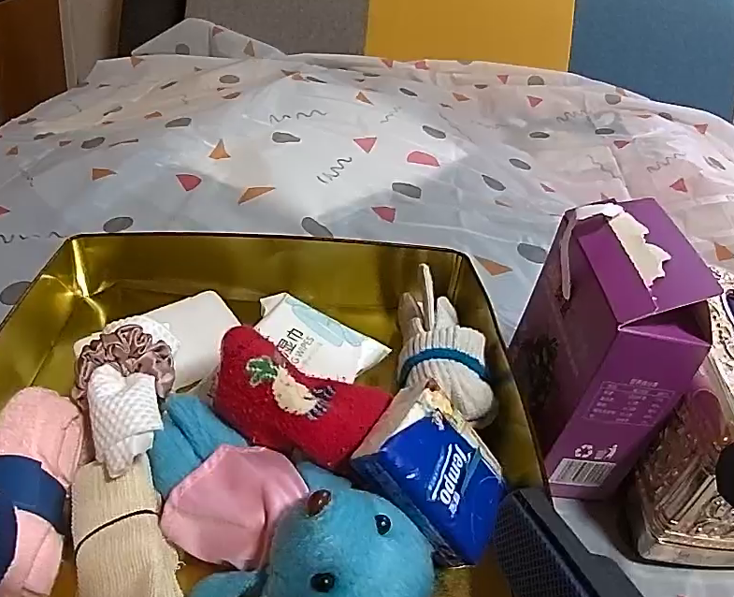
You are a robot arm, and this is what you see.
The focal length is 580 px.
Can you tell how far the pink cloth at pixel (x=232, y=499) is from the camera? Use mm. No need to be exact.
around 219 mm
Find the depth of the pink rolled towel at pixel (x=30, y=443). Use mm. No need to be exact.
around 229 mm
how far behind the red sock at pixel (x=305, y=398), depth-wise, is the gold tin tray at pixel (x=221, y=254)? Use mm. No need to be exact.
around 134 mm
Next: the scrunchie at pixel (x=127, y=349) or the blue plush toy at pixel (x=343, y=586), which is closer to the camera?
the blue plush toy
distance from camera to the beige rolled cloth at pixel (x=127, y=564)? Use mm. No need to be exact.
around 199 mm
